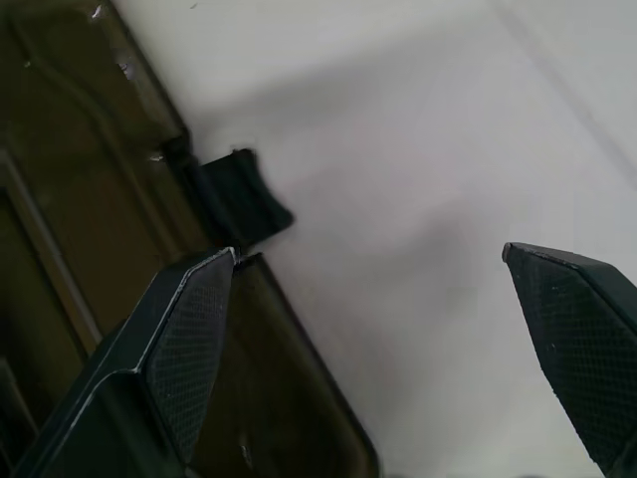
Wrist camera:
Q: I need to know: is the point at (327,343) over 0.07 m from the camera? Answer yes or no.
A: Yes
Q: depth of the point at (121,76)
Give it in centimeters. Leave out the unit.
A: 13.6
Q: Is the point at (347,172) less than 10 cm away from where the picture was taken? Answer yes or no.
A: No
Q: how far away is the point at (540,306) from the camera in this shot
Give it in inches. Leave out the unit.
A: 3.4
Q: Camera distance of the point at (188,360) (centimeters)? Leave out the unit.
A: 7.1
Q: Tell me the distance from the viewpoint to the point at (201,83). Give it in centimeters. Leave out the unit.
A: 14.6
